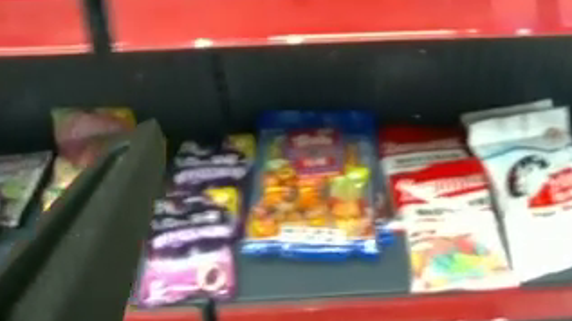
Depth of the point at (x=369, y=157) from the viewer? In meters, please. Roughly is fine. 0.77 m
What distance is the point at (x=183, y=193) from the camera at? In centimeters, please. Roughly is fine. 77 cm
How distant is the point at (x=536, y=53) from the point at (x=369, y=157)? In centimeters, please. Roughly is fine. 27 cm
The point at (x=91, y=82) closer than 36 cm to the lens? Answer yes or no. no
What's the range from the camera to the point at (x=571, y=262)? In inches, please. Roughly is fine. 26 in
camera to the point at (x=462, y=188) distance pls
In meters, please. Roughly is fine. 0.70 m
